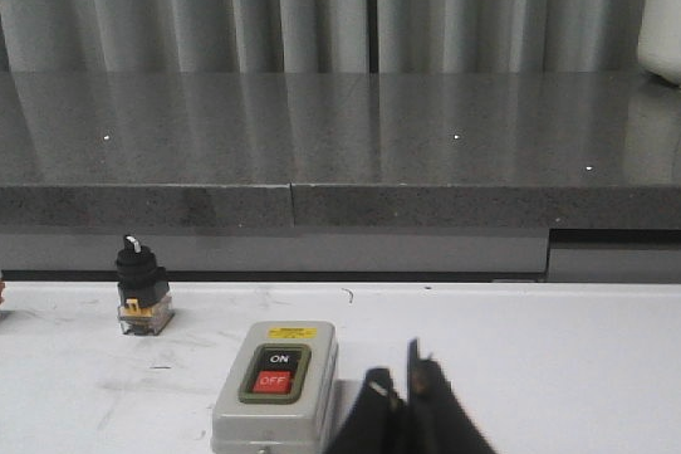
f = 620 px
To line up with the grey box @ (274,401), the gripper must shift left.
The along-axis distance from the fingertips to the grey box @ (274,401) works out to 17.9 cm.
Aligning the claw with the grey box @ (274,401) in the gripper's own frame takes 6.7 cm to the left and 12.3 cm down.
